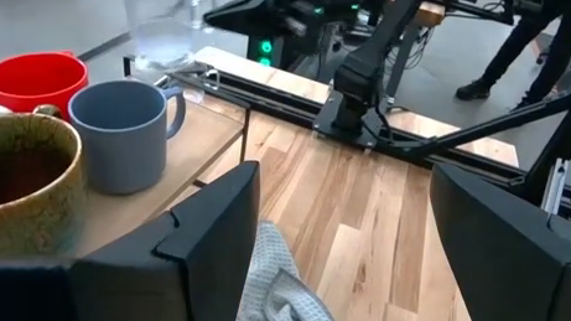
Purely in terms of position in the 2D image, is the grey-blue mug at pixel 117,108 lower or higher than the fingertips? higher
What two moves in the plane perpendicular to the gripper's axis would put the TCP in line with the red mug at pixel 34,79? left 30.6 cm, then down 5.5 cm
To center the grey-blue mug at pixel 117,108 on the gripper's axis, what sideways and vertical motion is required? left 21.7 cm, then down 8.2 cm
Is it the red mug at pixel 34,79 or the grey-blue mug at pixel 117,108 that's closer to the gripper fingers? the grey-blue mug
